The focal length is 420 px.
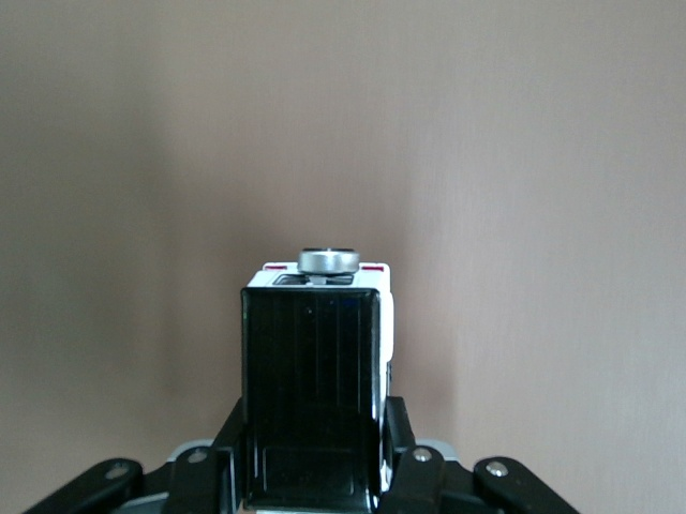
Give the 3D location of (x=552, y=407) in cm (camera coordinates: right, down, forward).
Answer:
(8.5, 6.0, 17.0)

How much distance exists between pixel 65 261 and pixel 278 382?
0.128 m

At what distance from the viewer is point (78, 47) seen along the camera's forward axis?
180mm

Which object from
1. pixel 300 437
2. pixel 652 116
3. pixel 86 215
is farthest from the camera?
pixel 86 215

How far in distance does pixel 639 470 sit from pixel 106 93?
27.5 cm

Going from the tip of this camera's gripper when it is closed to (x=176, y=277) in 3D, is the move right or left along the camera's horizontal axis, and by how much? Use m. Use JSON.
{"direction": "left", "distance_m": 0.064}

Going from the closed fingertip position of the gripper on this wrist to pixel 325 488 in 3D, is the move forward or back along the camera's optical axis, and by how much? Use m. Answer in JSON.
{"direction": "back", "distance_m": 0.045}

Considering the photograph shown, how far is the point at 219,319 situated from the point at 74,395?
7.7 cm

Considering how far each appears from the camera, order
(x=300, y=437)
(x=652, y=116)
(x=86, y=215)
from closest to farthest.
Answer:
1. (x=300, y=437)
2. (x=652, y=116)
3. (x=86, y=215)

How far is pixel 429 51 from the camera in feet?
0.553

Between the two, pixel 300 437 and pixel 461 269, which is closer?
pixel 300 437

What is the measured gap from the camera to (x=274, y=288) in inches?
4.78

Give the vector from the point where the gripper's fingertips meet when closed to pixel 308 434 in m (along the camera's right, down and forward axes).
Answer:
(-0.001, -0.012, -0.044)

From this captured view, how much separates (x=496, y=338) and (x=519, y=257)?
0.035 m

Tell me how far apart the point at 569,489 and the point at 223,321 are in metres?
0.161

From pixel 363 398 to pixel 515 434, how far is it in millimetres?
89

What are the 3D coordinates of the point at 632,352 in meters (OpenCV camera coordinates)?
(0.116, 0.037, 0.166)

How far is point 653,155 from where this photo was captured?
16.3 cm

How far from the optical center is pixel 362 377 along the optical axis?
0.391 feet

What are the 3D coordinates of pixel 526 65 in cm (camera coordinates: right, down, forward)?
(7.2, -7.9, 16.5)

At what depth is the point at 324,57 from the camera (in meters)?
0.172

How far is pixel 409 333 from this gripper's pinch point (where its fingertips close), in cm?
5.0

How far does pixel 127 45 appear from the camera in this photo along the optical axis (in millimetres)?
179

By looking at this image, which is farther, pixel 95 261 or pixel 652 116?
pixel 95 261

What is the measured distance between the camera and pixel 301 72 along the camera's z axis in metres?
0.173

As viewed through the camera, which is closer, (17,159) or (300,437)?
(300,437)

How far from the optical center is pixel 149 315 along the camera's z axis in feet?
0.598
